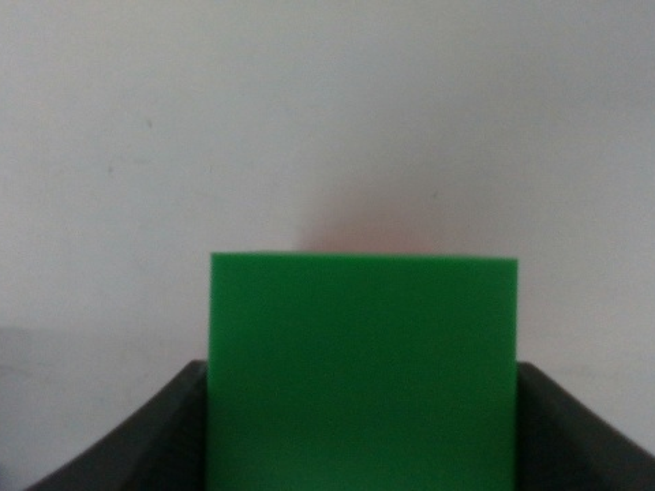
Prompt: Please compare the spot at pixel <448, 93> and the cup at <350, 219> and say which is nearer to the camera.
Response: not visible

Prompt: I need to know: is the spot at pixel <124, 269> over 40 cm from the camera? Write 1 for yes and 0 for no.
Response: 0

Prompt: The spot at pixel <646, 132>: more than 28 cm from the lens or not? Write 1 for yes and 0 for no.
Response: 0

